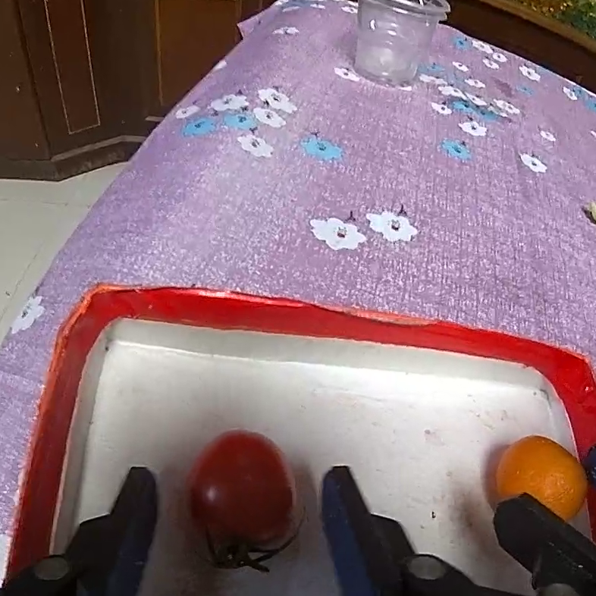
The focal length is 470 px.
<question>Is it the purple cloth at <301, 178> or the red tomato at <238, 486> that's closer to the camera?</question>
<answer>the red tomato</answer>
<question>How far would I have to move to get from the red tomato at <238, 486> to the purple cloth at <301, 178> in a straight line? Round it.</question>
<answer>18 cm</answer>
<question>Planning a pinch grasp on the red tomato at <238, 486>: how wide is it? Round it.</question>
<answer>3 cm</answer>
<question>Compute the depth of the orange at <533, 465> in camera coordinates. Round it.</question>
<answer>14 cm</answer>
